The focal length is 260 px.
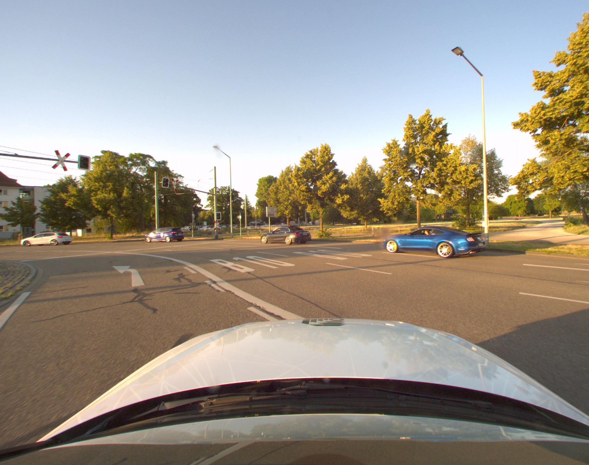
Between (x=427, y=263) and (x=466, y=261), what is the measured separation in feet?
5.32

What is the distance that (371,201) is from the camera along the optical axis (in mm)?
29056

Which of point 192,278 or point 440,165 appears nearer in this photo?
point 192,278

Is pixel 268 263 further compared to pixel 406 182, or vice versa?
pixel 406 182

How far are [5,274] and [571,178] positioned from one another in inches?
874

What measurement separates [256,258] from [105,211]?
35.5 meters

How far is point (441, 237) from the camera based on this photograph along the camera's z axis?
34.4 ft

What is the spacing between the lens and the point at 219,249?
1635 centimetres

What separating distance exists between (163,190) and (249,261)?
159 ft

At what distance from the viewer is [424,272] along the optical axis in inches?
292

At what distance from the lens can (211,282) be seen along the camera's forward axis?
286 inches

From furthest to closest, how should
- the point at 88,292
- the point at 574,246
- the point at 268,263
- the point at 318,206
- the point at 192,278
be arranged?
the point at 318,206
the point at 574,246
the point at 268,263
the point at 192,278
the point at 88,292

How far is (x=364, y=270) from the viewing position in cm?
806

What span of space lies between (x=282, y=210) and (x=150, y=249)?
73.6 ft

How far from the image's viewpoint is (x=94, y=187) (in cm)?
3488

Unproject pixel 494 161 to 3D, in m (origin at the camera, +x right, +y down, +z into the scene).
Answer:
(17.68, -6.17, 20.79)

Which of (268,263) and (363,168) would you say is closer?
(268,263)

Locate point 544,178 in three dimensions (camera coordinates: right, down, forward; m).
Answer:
(12.02, -2.53, 11.12)

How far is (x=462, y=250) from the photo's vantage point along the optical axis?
32.3ft

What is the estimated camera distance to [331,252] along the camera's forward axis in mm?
12998

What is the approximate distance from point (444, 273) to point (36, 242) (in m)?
39.9

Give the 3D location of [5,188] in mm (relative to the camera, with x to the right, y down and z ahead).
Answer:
(-64517, -10089, 64985)

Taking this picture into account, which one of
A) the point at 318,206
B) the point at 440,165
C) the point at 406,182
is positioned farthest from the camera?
the point at 318,206
